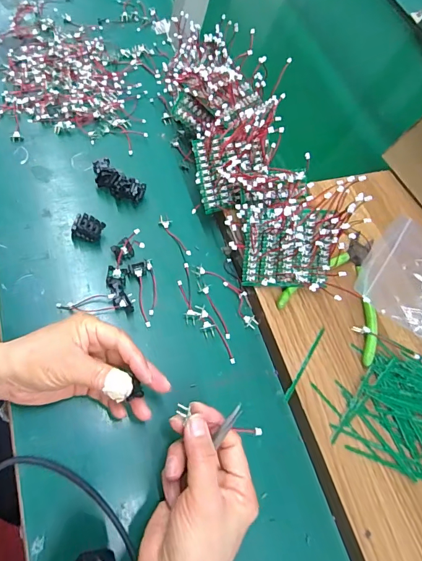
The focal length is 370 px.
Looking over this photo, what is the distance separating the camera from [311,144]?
1.00 meters

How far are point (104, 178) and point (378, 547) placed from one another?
0.42 m

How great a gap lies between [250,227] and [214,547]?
0.25 metres

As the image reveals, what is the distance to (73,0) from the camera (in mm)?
533

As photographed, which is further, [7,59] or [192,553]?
[7,59]

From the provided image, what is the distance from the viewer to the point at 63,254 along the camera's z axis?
1.272ft

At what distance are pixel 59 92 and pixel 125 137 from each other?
10.9 centimetres

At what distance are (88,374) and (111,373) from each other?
0.02 m

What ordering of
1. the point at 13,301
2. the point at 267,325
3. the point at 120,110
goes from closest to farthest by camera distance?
1. the point at 13,301
2. the point at 267,325
3. the point at 120,110

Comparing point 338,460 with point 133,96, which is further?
point 133,96

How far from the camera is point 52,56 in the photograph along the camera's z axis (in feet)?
1.53

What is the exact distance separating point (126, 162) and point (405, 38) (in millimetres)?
709

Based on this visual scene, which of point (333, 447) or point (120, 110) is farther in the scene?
point (120, 110)

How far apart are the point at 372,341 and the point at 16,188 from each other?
419 mm

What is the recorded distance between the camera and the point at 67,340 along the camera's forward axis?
0.29 m

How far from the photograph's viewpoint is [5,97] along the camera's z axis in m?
0.43

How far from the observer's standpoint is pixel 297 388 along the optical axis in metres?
0.38

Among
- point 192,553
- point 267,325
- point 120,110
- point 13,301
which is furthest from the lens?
point 120,110

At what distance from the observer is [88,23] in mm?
517

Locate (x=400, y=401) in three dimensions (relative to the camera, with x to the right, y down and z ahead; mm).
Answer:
(172, 108, 398)

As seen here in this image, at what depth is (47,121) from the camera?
434mm

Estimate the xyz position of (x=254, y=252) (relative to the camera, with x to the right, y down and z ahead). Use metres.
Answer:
(0.039, -0.034, 0.386)

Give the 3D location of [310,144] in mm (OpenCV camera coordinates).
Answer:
(255, -377, 1001)
